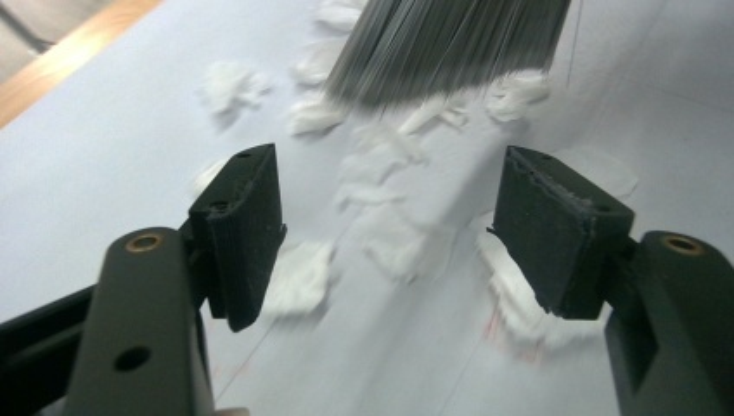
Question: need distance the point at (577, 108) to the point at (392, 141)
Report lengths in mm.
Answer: About 118 mm.

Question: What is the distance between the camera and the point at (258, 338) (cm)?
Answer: About 19.8 cm.

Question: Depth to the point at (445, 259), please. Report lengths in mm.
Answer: About 201 mm.

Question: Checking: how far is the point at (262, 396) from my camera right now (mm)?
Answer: About 184 mm.

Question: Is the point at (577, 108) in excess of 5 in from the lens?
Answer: Yes.

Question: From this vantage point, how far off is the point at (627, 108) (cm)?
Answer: About 22.9 cm.

